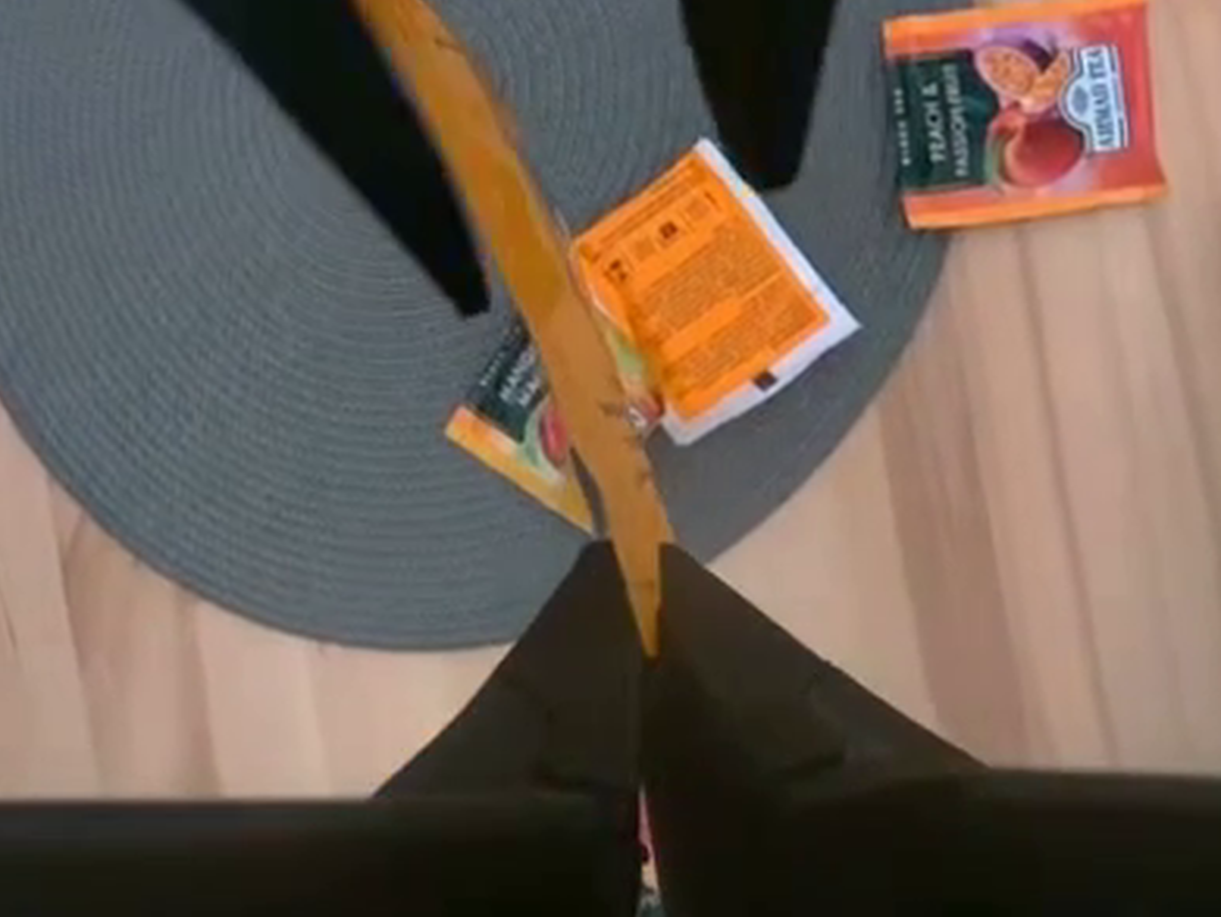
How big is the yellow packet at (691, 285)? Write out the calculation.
Real size ~ 7.7 cm
Edge pixels: (627, 202), (775, 393)
Size in the image = sqrt((775 - 627)**2 + (393 - 202)**2) = 242 px
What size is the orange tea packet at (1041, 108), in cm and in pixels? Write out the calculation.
Real size ~ 7.5 cm
Edge pixels: (892, 127), (1150, 95)
Size in the image = sqrt((1150 - 892)**2 + (127 - 95)**2) = 260 px
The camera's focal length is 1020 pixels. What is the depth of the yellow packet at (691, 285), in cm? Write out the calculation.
Depth = focal length * real size / size in the image = 1020 * 7.7 / 242 = 32.5 cm
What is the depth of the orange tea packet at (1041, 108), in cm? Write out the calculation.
Depth = focal length * real size / size in the image = 1020 * 7.5 / 260 = 29.4 cm
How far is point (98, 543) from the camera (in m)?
0.373
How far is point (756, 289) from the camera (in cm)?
32.0
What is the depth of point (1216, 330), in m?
0.300
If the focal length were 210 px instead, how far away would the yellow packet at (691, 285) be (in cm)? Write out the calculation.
Depth = focal length * real size / size in the image = 210 * 7.7 / 242 = 6.7 cm
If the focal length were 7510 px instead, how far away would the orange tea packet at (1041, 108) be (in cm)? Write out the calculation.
Depth = focal length * real size / size in the image = 7510 * 7.5 / 260 = 216.6 cm
